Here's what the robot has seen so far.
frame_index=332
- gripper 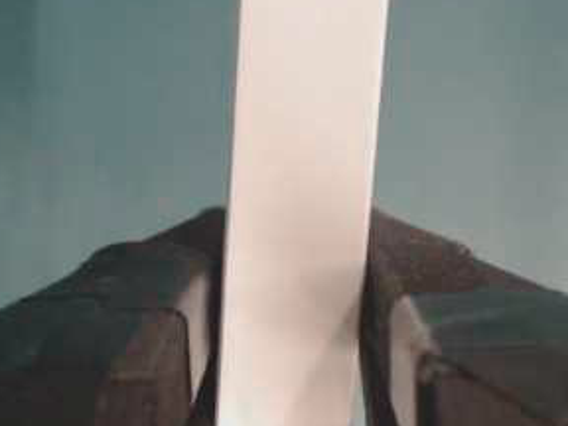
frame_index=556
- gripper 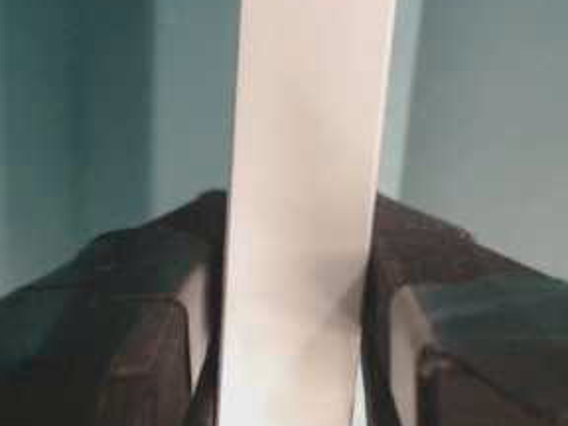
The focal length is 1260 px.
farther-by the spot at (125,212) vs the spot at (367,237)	123 mm
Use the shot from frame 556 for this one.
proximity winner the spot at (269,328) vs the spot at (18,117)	the spot at (269,328)
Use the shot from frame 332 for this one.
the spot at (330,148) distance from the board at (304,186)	5 mm
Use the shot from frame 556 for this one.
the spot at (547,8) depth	239 mm
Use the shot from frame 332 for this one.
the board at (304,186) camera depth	131 mm
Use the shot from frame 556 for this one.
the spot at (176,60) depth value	243 mm
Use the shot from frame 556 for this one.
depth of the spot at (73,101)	247 mm
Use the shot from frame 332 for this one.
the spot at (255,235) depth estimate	132 mm
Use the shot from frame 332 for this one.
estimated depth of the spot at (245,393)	138 mm
